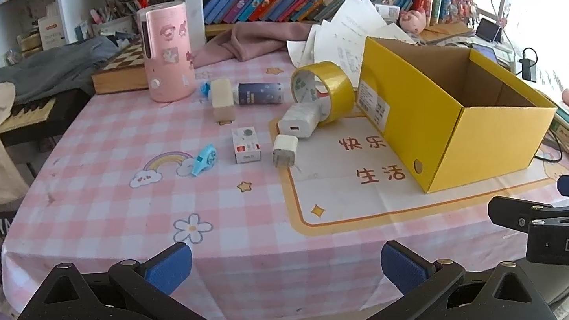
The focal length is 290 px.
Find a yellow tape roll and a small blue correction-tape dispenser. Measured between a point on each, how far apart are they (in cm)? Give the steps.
Yellow tape roll: pixel (335, 105), depth ≈ 37.9 cm
Small blue correction-tape dispenser: pixel (206, 158), depth ≈ 33.5 cm
Offset in the image plane ≈ 17.4 cm
Depth offset = 37.9 − 33.5 = 4.4 cm
Distance = √(offset in the image plane² + depth offset²) = √(17.4² + 4.4²) = 17.9 cm
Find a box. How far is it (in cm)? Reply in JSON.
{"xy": [459, 121], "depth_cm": 25.3}
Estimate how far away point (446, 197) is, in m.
0.320
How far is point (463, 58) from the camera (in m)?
0.447
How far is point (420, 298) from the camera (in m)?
0.071
